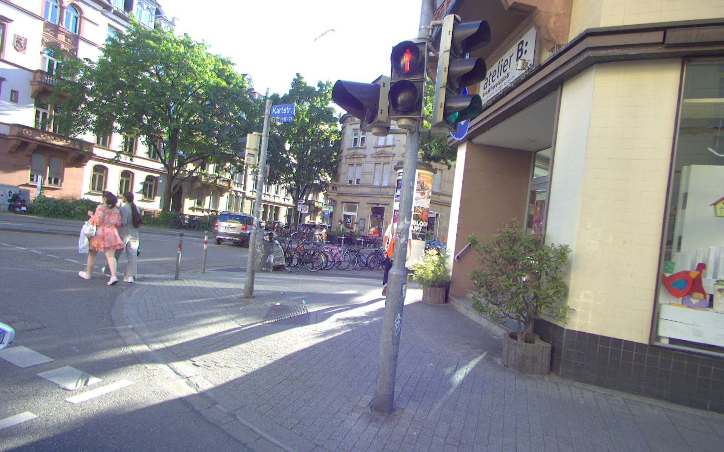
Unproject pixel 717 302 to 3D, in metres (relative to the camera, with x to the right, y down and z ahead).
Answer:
(3.50, 0.63, 3.68)

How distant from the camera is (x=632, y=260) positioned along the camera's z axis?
12.3 ft

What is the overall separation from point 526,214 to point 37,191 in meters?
28.5

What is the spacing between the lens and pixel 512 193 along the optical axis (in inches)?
292

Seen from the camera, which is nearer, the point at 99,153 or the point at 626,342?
the point at 626,342

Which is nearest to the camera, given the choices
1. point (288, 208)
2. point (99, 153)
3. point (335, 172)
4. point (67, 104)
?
point (67, 104)

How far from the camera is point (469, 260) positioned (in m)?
7.34

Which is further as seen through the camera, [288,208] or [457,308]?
[288,208]

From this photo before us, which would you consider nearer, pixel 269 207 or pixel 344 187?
pixel 344 187

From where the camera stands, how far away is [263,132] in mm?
6750

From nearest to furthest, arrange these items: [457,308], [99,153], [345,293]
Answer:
[457,308]
[345,293]
[99,153]

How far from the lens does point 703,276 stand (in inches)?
147

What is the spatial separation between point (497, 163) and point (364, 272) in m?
7.70

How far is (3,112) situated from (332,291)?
31.2 metres

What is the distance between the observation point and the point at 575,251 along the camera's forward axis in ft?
12.9

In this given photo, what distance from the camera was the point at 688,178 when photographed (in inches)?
168

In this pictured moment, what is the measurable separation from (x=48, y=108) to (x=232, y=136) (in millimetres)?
15389

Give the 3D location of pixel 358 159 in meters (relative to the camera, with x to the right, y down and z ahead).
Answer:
(-0.47, -7.21, 36.49)

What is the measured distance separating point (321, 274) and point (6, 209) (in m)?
23.5

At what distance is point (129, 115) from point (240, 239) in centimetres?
1091

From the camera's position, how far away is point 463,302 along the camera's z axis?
6945mm

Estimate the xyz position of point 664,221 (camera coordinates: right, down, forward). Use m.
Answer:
(2.95, -0.14, 3.65)

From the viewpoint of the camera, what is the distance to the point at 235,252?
16.4m
